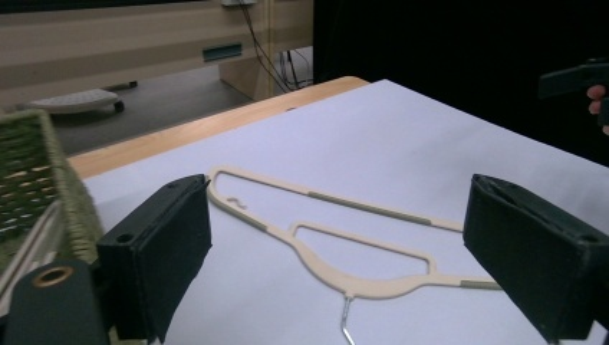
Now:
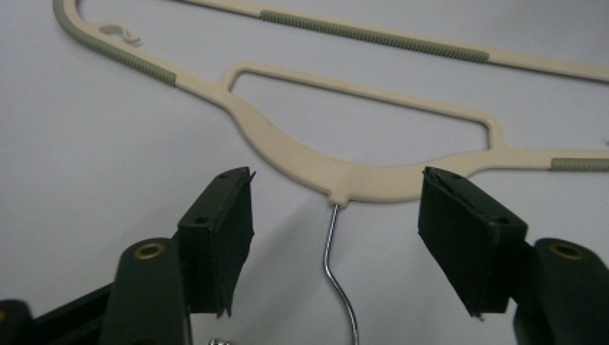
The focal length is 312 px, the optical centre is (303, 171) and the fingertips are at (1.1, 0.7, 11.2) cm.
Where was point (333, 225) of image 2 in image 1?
[346, 309]
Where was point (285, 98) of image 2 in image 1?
[322, 241]
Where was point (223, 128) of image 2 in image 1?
[291, 257]
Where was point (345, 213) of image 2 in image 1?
[353, 303]
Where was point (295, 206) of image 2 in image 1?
[327, 299]
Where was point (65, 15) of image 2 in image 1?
[210, 191]
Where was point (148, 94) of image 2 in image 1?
[252, 236]
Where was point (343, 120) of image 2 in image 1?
[352, 254]
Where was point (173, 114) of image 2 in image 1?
[265, 247]
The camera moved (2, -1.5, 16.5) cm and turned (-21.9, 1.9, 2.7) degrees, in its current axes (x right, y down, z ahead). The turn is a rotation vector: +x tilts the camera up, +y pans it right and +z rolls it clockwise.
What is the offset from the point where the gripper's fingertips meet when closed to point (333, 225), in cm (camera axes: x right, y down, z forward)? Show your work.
Same point in image 1: (346, 309)
Lens distortion: small
Corrected for the turn = (346, 309) rotated by (21.9, -1.9, -2.7) degrees = (335, 180)
Parallax in y = 180 − 225 = -45 px
Pixels from centre = 180 − 171 = 9 px
Depth = (focal length × move down − pixels from centre × move ahead) ÷ parallax = (312 × (-1.5) − 9 × 16.5) ÷ (-45) = (-468 − 148.5) ÷ (-45) = -616.5 ÷ (-45) = 13.7 cm
Right of the camera = (x − centre x) × depth ÷ focal length = (333 − 303) × 13.7 ÷ 312 = 1.3 cm
Down from the camera = (y − centre y) × depth ÷ focal length = (225 − 171) × 13.7 ÷ 312 = 2.4 cm
From the fingertips = (right, down, depth) − fingertips = (1.3, 2.4, 13.7) − (1.1, 0.7, 11.2) = (0.2, 1.7, 2.5) cm
Is that point where the fingertips would close? no
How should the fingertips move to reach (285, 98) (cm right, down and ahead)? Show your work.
Same point in image 1: (322, 241)
Lens distortion: small
Corrected for the turn = (322, 241) rotated by (21.9, -1.9, -2.7) degrees = (312, 119)
Parallax in x = 312 − 285 = 27 px
Pixels from centre = 312 − 303 = 9 px
Depth = (focal length × move right − pixels from centre × move ahead) ÷ parallax = (312 × 2 − 9 × 16.5) ÷ 27 = (624 − 148.5) ÷ 27 = 475.5 ÷ 27 = 17.6 cm
Right of the camera = (x − centre x) × depth ÷ focal length = (285 − 303) × 17.6 ÷ 312 = -1.0 cm
Down from the camera = (y − centre y) × depth ÷ focal length = (98 − 171) × 17.6 ÷ 312 = -4.1 cm
From the fingertips = (right, down, depth) − fingertips = (-1.0, -4.1, 17.6) − (1.1, 0.7, 11.2) = (-2.1, -4.8, 6.4) cm
Is that point where the fingertips would close? no
